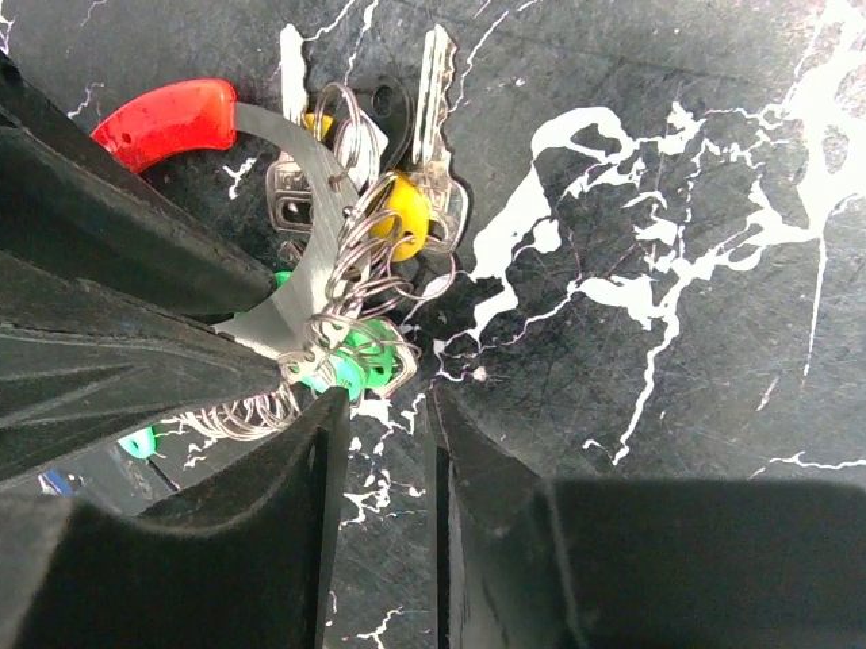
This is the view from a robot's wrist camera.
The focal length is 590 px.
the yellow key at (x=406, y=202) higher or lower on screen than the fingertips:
Higher.
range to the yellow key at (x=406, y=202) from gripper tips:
5.0 cm.
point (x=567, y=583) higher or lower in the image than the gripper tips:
Lower.
